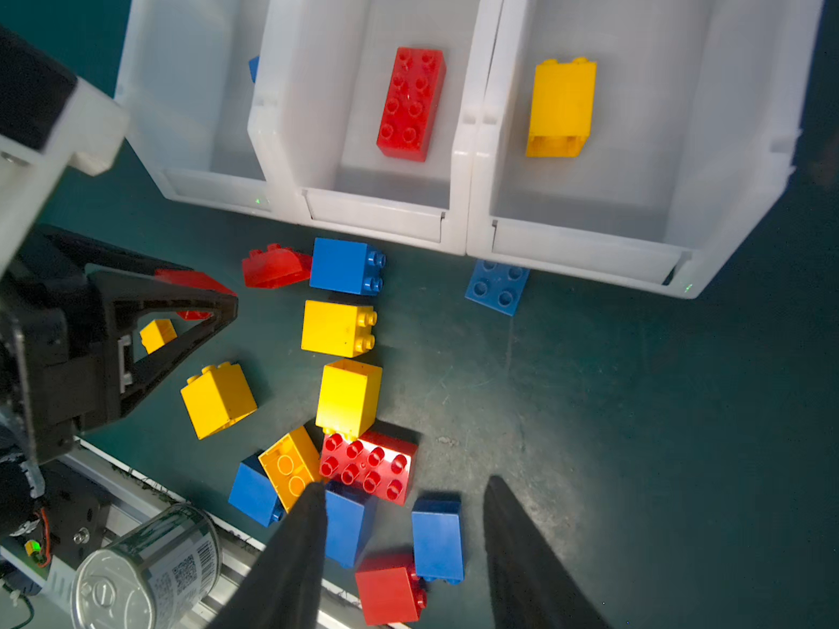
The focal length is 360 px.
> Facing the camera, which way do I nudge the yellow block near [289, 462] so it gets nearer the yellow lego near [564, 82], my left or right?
left
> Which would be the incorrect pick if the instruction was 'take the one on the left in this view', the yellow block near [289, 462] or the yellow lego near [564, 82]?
the yellow lego
